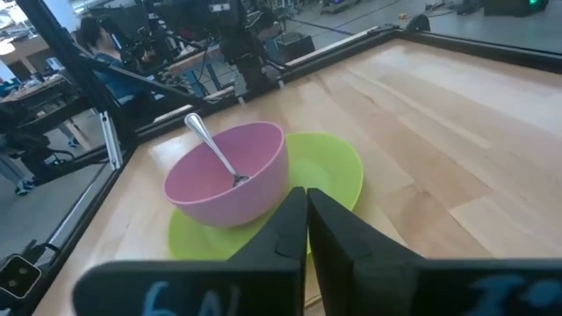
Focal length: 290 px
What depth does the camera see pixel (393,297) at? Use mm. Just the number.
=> 44
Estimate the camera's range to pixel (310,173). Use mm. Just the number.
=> 362
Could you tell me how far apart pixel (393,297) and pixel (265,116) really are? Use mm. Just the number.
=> 557
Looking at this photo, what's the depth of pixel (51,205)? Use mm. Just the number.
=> 590
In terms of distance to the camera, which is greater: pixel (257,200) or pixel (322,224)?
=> pixel (257,200)
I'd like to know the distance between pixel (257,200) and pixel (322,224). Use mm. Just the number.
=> 193
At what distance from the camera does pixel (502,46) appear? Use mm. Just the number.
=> 450
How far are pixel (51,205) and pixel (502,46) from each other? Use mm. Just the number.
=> 888
